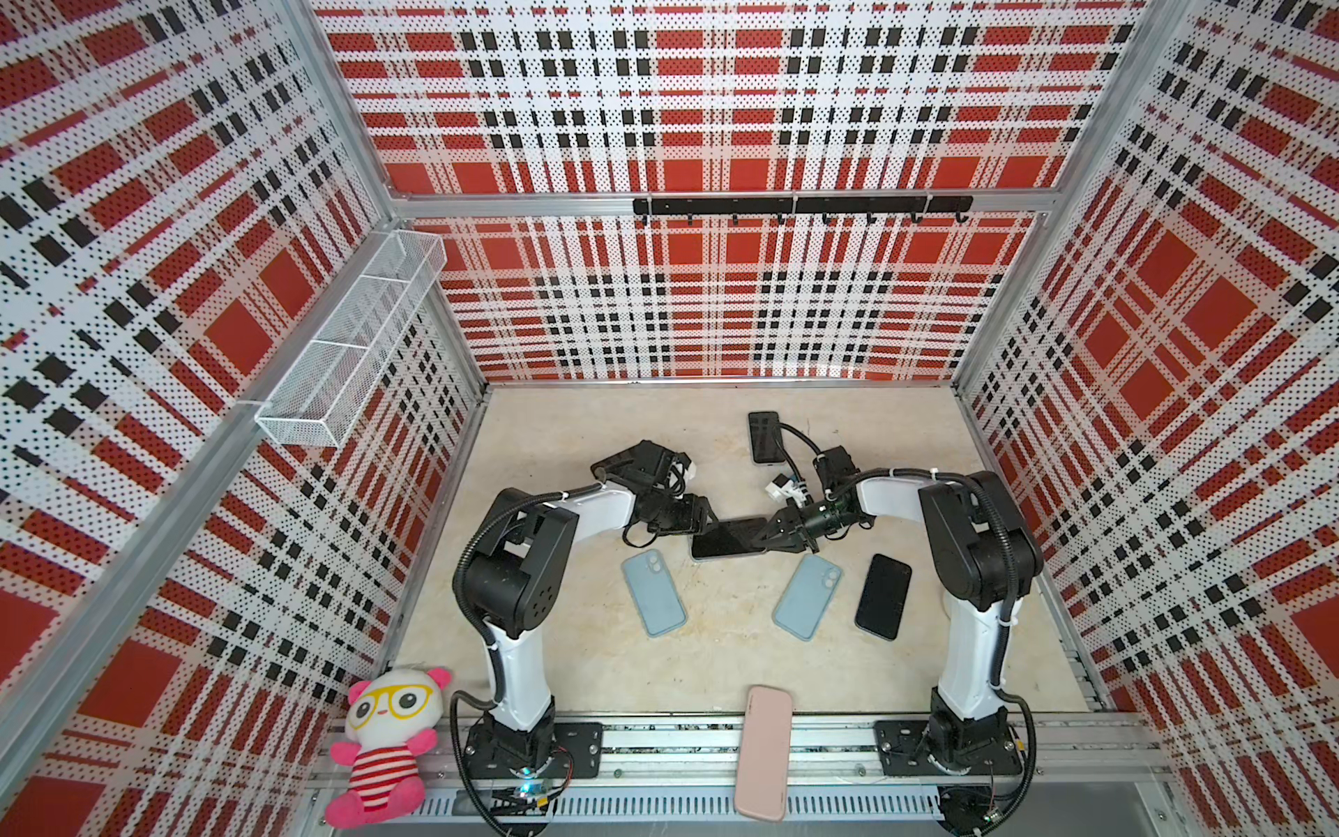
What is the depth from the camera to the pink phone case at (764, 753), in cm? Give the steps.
Actual size ≈ 7.6 cm
Opposite edges: (737, 751), (791, 755)
Apparent size = sqrt((791 - 737)^2 + (755 - 751)^2) = 54 px
Focal length ≈ 510 px
Depth = focal length * actual size / apparent size = 510 * 7.6 / 54 = 71.8 cm
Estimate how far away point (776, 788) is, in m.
0.695
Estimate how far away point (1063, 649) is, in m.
0.857
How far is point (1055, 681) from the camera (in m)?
0.813
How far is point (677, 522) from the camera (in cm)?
87.2
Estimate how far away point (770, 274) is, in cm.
106.4
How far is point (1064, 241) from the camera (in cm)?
93.3
